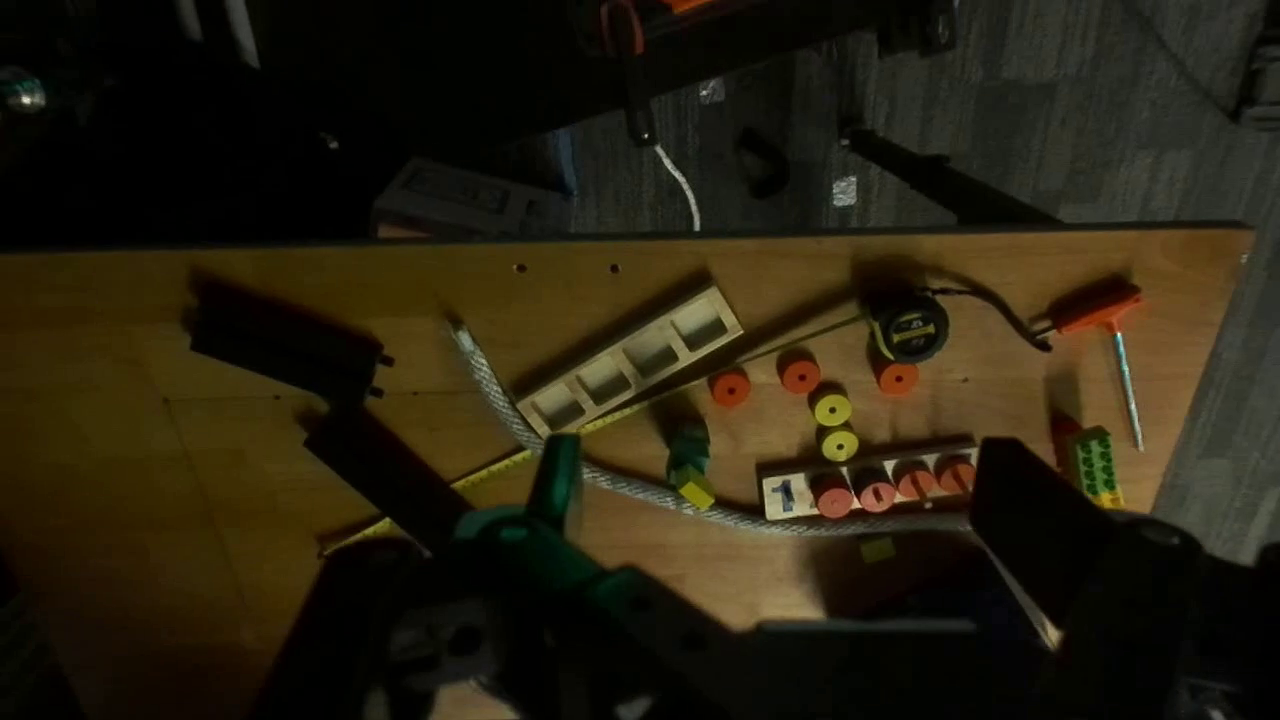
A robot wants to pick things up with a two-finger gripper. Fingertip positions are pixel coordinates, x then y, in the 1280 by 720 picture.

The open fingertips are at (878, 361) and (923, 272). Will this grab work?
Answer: Yes

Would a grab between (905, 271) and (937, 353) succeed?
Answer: Yes

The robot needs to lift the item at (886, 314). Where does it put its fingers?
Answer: [[859, 336], [951, 310]]

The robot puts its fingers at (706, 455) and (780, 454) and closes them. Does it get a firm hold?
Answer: No

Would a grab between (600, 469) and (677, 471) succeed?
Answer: No

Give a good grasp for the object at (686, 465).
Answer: [[656, 473], [721, 467]]

